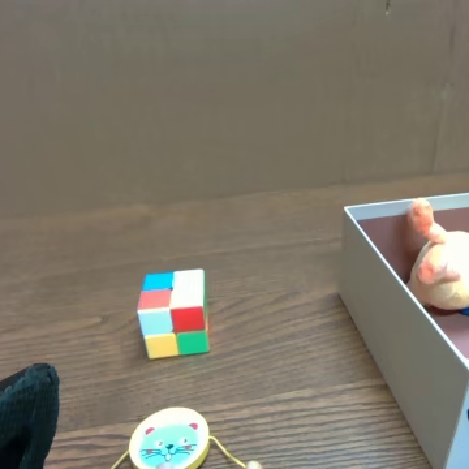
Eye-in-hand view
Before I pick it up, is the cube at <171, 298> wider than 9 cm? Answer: no
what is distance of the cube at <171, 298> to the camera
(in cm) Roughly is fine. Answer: From the viewpoint of this photo, the cube at <171, 298> is 32 cm away.
